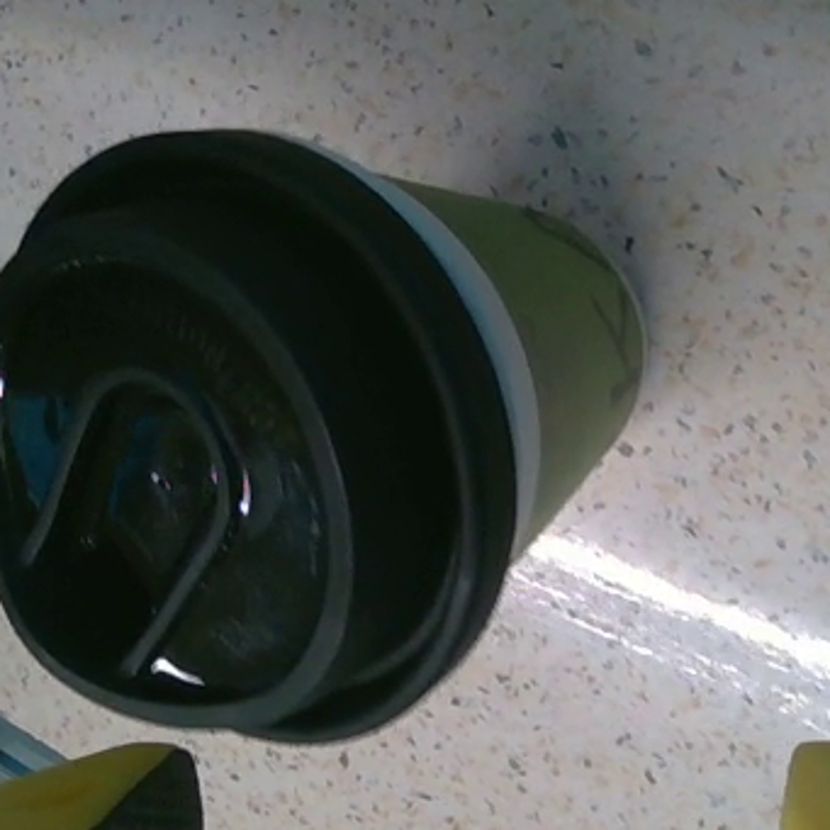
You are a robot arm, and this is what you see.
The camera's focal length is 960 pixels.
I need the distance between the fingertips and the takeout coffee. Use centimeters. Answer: Approximately 4.8 cm.
